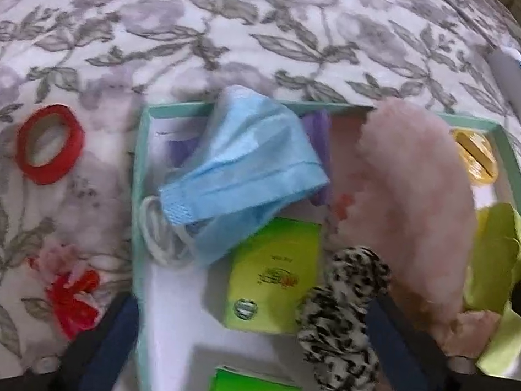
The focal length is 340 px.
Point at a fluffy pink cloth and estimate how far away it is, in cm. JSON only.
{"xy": [412, 209], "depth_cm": 15.7}
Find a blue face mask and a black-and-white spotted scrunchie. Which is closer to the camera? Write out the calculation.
Blue face mask: pixel (253, 162), depth ≈ 16.2 cm
Black-and-white spotted scrunchie: pixel (333, 339), depth ≈ 13.5 cm
Compare the depths: 13.5 < 16.2
Closer to the camera: black-and-white spotted scrunchie
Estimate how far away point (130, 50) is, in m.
0.25
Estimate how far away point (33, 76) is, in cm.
23.7
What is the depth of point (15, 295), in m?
0.18
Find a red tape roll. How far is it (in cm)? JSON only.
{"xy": [48, 172], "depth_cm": 19.8}
